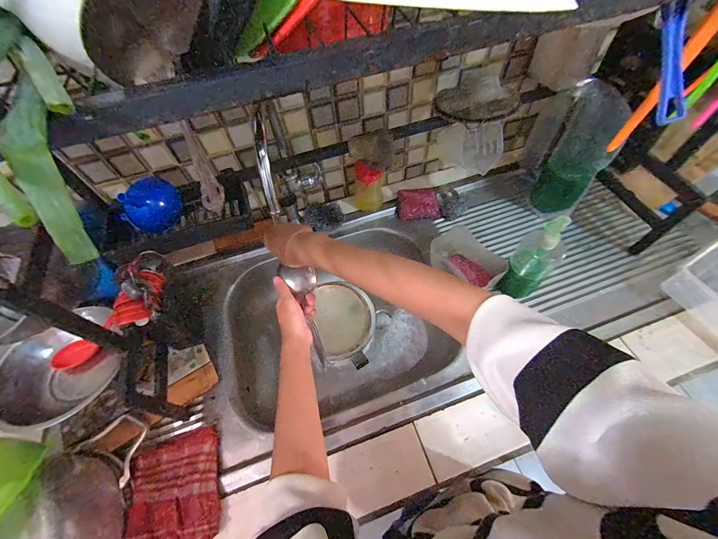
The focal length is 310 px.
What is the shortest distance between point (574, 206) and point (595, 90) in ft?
0.76

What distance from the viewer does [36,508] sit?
361 mm

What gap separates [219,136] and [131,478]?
0.57m

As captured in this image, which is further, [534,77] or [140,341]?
[534,77]

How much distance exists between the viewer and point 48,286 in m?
0.41

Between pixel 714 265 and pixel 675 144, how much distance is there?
0.958 feet

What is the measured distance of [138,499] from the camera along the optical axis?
0.45 m

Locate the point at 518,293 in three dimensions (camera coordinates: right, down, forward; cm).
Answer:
(31.4, 4.8, 60.3)

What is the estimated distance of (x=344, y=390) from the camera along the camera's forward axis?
64.7 cm

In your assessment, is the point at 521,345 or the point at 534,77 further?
the point at 534,77

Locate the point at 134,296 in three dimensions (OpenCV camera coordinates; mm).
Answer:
(-305, 36, 415)

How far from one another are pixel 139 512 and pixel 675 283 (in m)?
0.97

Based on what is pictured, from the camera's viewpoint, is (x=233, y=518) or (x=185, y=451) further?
(x=185, y=451)

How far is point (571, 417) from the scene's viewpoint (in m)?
0.22

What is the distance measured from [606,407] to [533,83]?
668mm

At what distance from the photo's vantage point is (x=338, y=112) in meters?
0.58

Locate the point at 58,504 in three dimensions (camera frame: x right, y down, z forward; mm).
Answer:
(-374, 293, 379)

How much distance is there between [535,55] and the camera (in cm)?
58.4

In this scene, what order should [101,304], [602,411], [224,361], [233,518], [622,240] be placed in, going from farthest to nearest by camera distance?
[622,240] > [224,361] > [101,304] > [233,518] > [602,411]

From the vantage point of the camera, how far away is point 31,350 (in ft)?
1.49

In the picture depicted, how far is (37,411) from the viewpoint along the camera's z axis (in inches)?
17.26

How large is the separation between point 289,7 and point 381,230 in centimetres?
54.6

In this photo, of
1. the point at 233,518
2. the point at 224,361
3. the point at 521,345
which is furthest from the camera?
the point at 224,361
